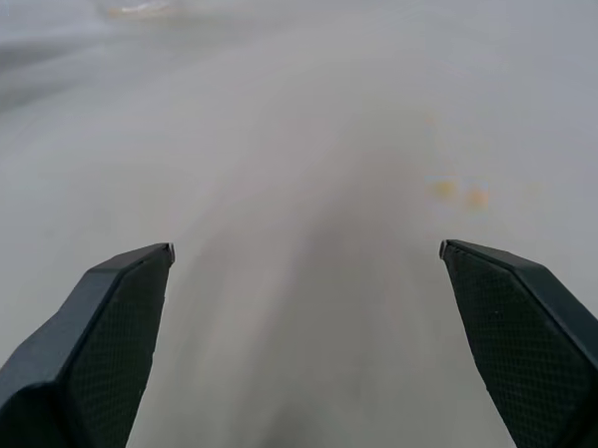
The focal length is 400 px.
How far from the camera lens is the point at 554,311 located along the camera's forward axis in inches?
2.54

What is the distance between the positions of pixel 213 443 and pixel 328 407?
0.03 metres

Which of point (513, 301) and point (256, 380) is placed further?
point (256, 380)

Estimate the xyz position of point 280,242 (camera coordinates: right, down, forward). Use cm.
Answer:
(-0.8, 0.8, 16.4)

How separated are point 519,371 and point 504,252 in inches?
1.06

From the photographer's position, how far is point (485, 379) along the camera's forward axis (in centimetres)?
8.1

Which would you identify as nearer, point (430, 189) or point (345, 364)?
point (345, 364)

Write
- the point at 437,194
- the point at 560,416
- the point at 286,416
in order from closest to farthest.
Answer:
the point at 560,416 → the point at 286,416 → the point at 437,194

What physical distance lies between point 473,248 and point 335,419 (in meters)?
0.06

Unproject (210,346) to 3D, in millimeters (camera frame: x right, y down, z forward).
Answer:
(-29, 40, 127)

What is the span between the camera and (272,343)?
0.428 ft

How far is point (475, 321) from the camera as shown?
0.09 metres

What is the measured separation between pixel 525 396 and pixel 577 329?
0.02 meters

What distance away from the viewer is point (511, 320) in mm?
73

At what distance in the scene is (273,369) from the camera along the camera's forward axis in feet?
0.41

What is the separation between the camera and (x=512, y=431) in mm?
72

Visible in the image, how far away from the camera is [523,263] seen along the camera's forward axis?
0.08 metres

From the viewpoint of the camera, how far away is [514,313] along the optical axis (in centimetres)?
7.2

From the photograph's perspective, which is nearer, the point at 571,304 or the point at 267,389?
the point at 571,304

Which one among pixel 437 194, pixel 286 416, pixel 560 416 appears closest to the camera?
pixel 560 416

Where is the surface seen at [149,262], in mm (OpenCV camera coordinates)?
(-33, 9, 86)

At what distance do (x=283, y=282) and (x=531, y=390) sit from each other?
3.68 inches
